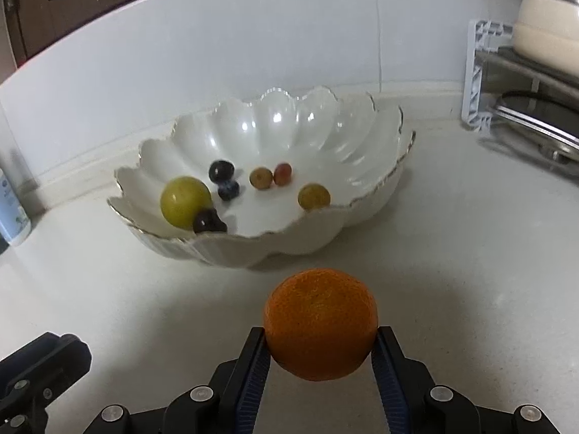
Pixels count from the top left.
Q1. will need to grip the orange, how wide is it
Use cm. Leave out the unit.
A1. 4.1

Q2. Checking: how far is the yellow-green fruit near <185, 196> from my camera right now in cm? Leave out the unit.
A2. 24.4

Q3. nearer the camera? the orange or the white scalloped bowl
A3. orange

